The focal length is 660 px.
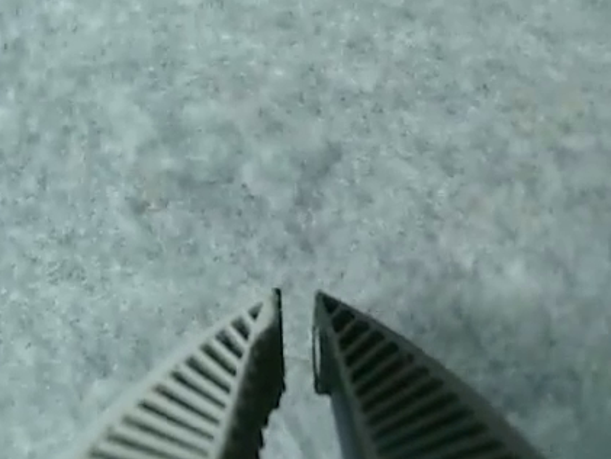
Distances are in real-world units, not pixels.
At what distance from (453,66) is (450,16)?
0.017 metres

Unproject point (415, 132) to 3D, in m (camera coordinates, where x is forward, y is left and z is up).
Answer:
(0.176, -0.030, 0.026)

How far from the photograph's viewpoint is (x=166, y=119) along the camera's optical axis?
0.589 feet

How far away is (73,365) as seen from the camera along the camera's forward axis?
6.36 inches

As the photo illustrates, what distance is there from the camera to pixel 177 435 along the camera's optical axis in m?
0.090

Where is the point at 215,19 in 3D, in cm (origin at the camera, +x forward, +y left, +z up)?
(19.0, 2.6, 6.1)

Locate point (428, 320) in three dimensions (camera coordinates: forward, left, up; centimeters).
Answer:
(16.1, -3.0, -2.2)

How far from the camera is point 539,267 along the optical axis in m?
0.163

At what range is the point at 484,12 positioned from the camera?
0.614ft

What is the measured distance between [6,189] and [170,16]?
0.066 m

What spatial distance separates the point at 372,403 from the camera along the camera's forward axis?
9.7 cm

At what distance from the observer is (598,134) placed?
0.173 meters

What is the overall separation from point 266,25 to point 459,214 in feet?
0.256

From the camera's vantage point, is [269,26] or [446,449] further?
[269,26]

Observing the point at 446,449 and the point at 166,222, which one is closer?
the point at 446,449

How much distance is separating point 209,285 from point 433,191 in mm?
62

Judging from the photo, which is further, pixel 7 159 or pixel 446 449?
pixel 7 159

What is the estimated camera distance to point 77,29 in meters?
0.189

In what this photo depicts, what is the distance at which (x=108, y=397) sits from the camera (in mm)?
159

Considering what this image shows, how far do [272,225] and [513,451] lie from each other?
97 mm

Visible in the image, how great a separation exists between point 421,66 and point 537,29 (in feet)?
0.119
